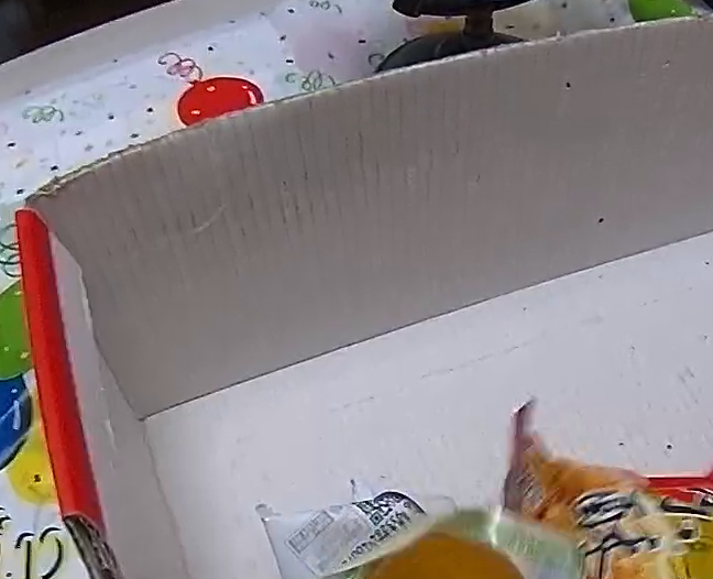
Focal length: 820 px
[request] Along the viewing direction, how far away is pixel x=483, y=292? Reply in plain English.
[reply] Close to 30.1 cm.
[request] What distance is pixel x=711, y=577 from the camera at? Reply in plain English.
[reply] 16.8 cm or so.
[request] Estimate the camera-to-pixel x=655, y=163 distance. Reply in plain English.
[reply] Close to 28.1 cm.
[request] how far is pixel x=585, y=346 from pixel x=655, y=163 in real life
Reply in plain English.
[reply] I get 7.2 cm.
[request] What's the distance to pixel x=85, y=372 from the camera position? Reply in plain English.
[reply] It's 18.4 cm away.
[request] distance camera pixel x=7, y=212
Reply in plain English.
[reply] 36.1 cm, roughly.
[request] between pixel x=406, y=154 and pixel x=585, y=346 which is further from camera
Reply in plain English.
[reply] It's pixel x=585, y=346.
